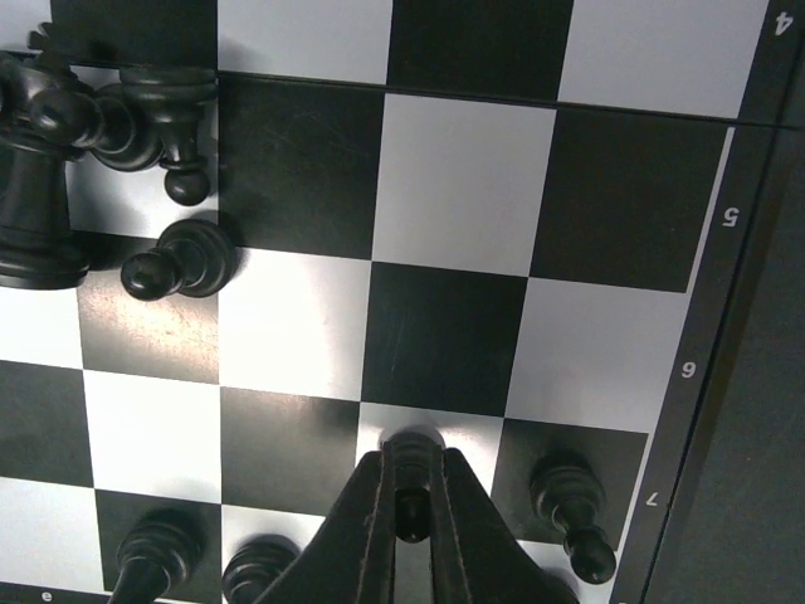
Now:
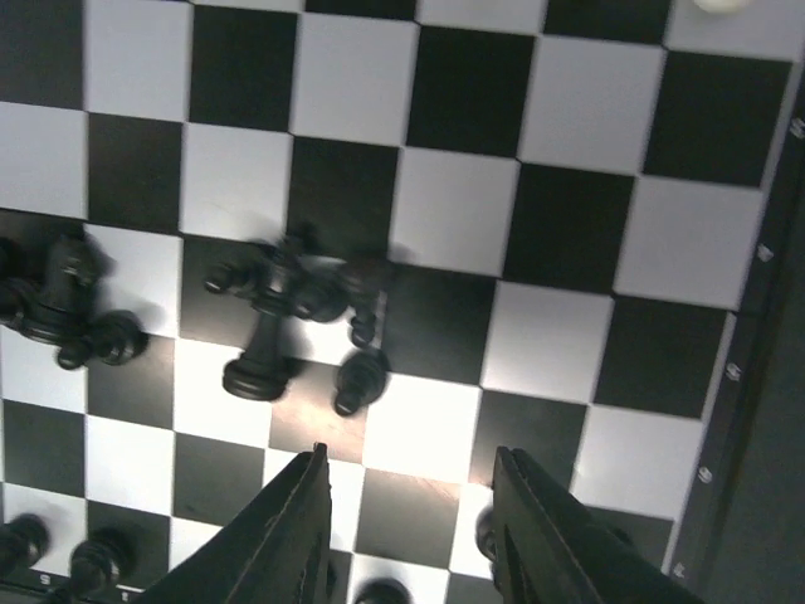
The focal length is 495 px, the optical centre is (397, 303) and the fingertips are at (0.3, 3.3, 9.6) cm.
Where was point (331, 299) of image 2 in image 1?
[124, 125]
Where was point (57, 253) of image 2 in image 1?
out of view
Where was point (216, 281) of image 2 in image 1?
out of view
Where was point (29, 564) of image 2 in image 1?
out of view
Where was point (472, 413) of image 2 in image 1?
[363, 300]
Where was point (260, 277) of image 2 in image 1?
[11, 96]
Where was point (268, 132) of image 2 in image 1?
out of view
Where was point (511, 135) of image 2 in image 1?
out of view
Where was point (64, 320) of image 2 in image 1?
out of view
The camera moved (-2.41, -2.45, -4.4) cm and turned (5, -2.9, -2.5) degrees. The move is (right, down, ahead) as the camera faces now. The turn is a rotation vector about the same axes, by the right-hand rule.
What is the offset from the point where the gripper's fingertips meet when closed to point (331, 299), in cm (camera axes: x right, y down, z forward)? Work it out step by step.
Match in image 1: (124, 125)
Lens distortion: small
Without the rotation = (124, 125) rotated by (-5, 2.9, 2.5) degrees = (169, 166)
Disparity in x = 169 - 331 = -162 px
Pixels from centre = 169 - 397 = -228 px
Depth = (focal length * move right - pixels from centre * move ahead) / disparity = (495 * (-2.41) - (-228) * (-4.4)) / (-162) = (-1192.95 - 1003.2) / (-162) = -2196.15 / (-162) = 13.6 cm
Right of the camera = (x - centre x) * depth / focal length = (331 - 397) * 13.6 / 495 = -1.8 cm
Down from the camera = (y - centre y) * depth / focal length = (299 - 303) * 13.6 / 495 = -0.1 cm
Offset = (right, down, depth) - fingertips = (-1.8, -0.1, 13.6) - (0.3, 3.3, 9.6) = (-2.1, -3.4, 4.0) cm
Between the fingers? no
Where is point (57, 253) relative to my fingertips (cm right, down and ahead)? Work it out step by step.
Match in image 1: out of view, so can't triangulate
Estimated depth ~ 14.5 cm
Right of the camera = (x - centre x) * depth / focal length = (57 - 397) * 14.5 / 495 = -10.0 cm
Down from the camera = (y - centre y) * depth / focal length = (253 - 303) * 14.5 / 495 = -1.5 cm
Offset = (right, down, depth) - fingertips = (-10.0, -1.5, 14.5) - (0.3, 3.3, 9.6) = (-10.3, -4.8, 4.9) cm
Between the fingers? no
